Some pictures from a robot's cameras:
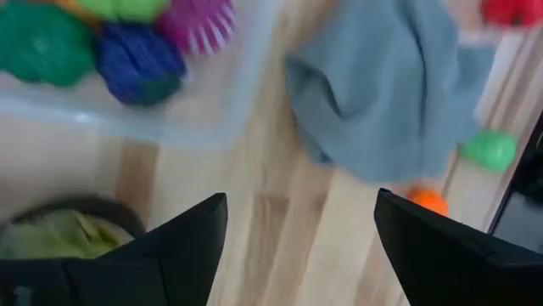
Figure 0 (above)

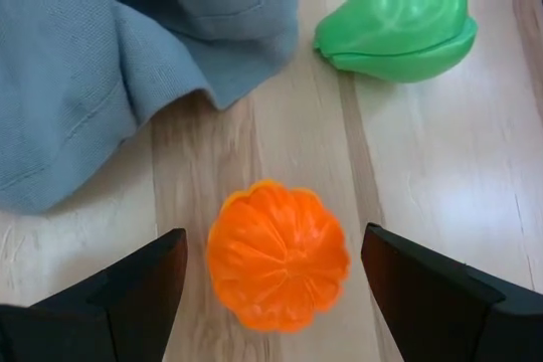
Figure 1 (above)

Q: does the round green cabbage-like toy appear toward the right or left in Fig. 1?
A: right
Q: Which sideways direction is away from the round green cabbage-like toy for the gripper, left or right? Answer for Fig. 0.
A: right
